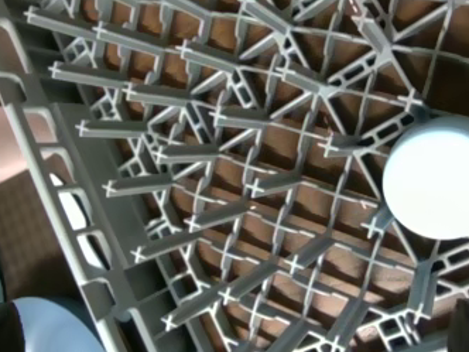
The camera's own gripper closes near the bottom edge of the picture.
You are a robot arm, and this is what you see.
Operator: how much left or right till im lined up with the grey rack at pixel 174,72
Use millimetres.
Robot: 61 millimetres to the left
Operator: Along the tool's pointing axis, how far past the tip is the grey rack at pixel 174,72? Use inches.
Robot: about 13.3 inches
